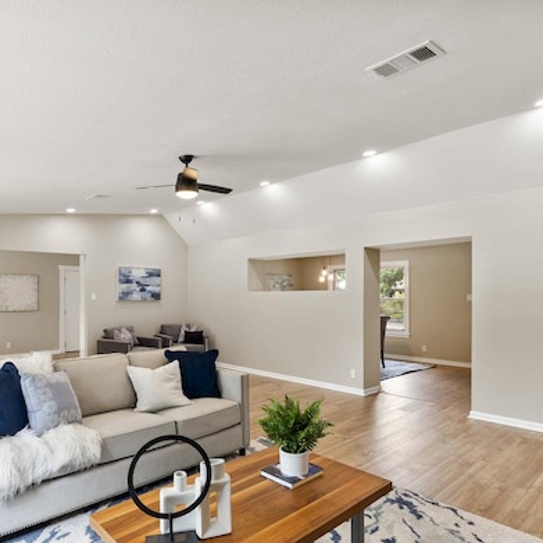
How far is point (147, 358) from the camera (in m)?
3.49
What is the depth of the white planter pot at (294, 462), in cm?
196.8
